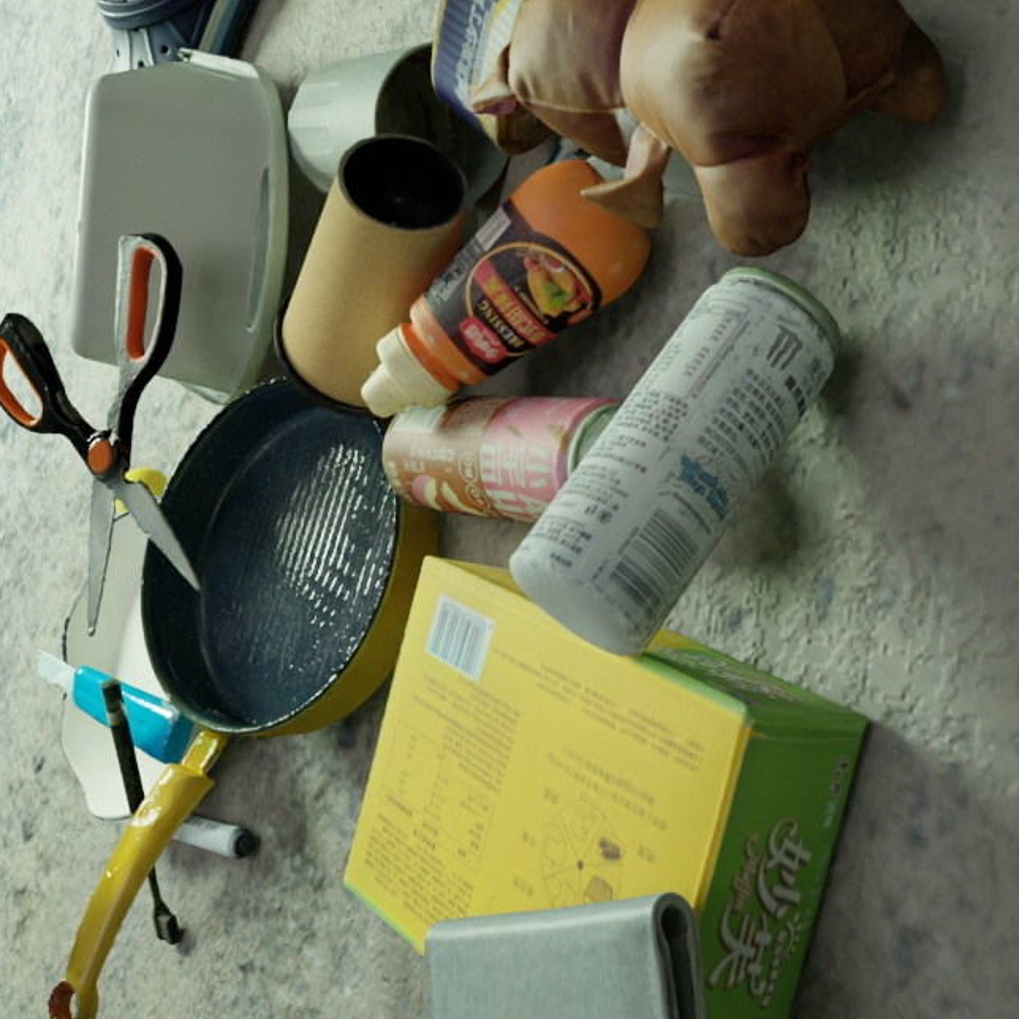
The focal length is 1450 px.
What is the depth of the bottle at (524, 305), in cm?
66.1
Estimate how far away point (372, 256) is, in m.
0.67
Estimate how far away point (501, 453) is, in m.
0.64
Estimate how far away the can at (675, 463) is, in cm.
53.5
